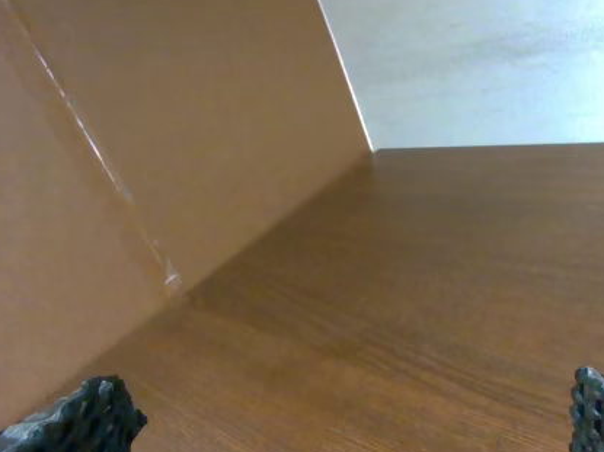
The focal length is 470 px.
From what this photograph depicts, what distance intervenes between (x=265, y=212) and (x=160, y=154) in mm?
161

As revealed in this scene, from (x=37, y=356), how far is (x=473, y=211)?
1.502 ft

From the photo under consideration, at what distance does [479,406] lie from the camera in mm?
287

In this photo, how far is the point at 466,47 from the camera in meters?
0.599

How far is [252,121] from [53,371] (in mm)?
361

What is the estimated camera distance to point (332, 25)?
726mm

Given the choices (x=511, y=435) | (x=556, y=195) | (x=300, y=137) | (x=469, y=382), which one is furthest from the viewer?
(x=300, y=137)

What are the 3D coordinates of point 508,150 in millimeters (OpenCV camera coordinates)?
(279, -103, 612)

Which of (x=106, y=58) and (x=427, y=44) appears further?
(x=427, y=44)

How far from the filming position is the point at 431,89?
2.184ft

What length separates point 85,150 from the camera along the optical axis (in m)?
0.490

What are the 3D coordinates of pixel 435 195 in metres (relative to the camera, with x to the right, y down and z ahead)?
(0.165, -0.038, 0.569)

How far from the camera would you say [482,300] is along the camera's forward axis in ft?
1.227

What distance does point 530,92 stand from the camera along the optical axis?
570 millimetres

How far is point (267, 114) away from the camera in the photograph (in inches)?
25.55

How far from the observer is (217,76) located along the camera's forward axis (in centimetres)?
59.4

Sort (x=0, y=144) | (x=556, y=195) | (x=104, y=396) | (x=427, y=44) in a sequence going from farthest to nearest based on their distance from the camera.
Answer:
(x=427, y=44) → (x=556, y=195) → (x=0, y=144) → (x=104, y=396)

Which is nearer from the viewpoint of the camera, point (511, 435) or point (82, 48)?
point (511, 435)

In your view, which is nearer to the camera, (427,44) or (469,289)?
(469,289)

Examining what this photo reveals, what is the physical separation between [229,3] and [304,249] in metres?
0.323

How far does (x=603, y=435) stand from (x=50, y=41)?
525 millimetres

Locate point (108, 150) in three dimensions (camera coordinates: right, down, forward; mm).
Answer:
(-194, -77, 506)

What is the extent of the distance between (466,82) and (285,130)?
0.842 feet
